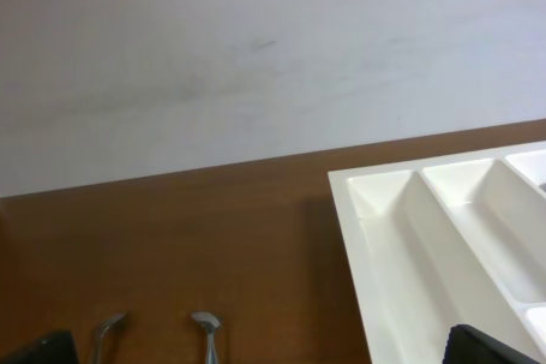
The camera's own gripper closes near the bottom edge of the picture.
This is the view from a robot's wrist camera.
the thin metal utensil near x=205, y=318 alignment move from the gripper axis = Left: 0.050 m, down: 0.158 m.
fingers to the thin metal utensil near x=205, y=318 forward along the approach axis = 0.188 m.
